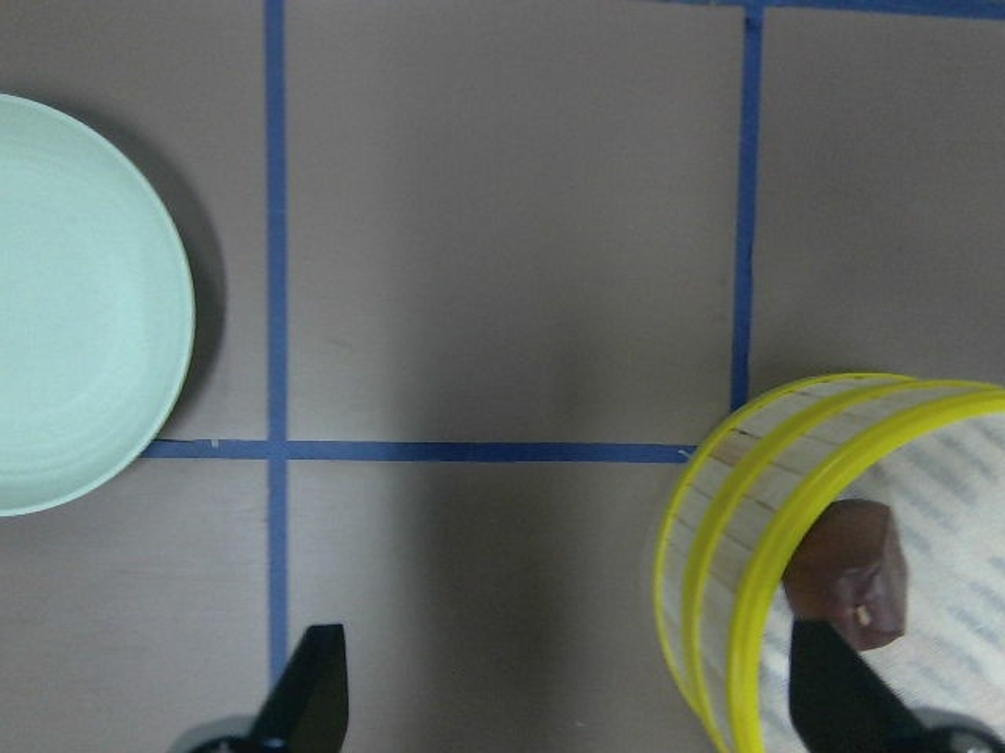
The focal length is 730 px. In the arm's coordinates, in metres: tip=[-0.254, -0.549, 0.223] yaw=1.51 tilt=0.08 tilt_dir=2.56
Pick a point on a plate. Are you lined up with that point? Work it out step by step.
Plate: at (96, 281)
Going straight down, the gripper lands at: (514, 471)
Offset right in the picture ≈ -0.210 m
Offset up in the picture ≈ 0.100 m
Picture right, in the arm's axes = (cos(yaw), sin(yaw)) = (cos(1.51), sin(1.51)) = (0.061, 0.998)
Picture up, in the arm's axes = (-sin(yaw), cos(yaw)) = (-0.998, 0.061)
Move = offset right * picture right + offset up * picture up = -0.210 * (0.061, 0.998) + 0.100 * (-0.998, 0.061) = (-0.113, -0.203) m
New position = tip + move = (-0.254, -0.549) + (-0.113, -0.203) = (-0.367, -0.752) m
Distance to move = sqrt((-0.113)^2 + (-0.203)^2) = 0.232 m
Lined up (within 0.02 m)? 0.232 >= 0.02, so no
